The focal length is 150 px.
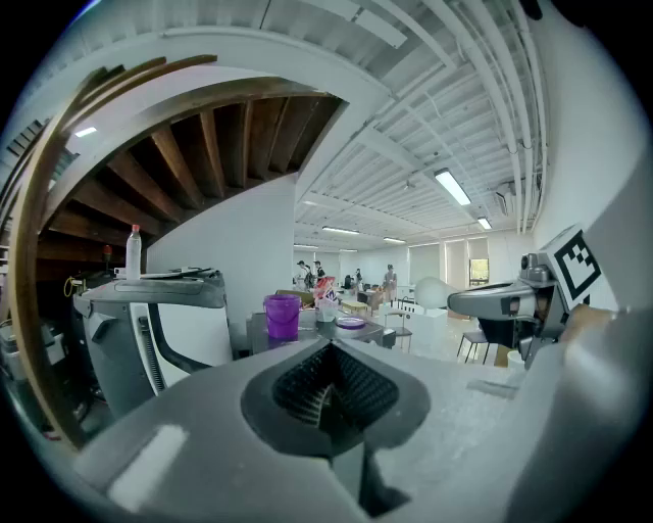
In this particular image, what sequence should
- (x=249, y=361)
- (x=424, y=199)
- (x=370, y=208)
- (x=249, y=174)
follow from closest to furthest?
(x=249, y=361), (x=249, y=174), (x=424, y=199), (x=370, y=208)

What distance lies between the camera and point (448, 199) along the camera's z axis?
86.63 inches

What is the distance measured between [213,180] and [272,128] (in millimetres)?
682

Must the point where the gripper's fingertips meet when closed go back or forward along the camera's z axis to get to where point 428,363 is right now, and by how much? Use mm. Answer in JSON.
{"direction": "back", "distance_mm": 48}

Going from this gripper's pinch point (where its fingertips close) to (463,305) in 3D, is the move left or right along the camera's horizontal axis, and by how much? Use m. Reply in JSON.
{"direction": "right", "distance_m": 0.160}

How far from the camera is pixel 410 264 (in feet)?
17.550

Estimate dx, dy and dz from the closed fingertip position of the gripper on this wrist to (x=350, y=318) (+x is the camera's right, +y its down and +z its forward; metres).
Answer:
(0.127, 0.271, 0.757)

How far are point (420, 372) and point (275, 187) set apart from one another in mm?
2145

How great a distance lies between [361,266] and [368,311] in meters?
1.718

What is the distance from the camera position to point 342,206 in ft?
9.882

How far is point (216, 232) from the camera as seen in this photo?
4.856 feet

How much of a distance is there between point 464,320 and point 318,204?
196.97 inches

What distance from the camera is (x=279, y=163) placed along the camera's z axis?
63.11 inches

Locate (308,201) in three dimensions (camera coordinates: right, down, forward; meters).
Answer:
(-0.334, -1.095, 2.646)

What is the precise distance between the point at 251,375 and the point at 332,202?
10.128 ft

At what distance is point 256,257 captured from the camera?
5.702ft

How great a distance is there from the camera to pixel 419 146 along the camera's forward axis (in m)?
1.396

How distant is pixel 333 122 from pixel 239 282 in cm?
188.1

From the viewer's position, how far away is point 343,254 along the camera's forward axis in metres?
5.436

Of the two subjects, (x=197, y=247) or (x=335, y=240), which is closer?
(x=197, y=247)

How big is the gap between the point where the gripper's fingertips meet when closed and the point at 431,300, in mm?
157

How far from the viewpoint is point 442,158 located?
1485mm

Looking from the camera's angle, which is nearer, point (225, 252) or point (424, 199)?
point (225, 252)

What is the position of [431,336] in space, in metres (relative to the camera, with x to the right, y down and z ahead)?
(1.890, 1.347, 2.346)

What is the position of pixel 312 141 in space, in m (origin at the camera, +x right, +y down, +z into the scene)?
(-0.158, -1.321, 1.423)

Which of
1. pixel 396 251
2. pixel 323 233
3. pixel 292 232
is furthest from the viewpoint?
pixel 396 251

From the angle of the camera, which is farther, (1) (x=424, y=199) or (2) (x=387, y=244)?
(2) (x=387, y=244)
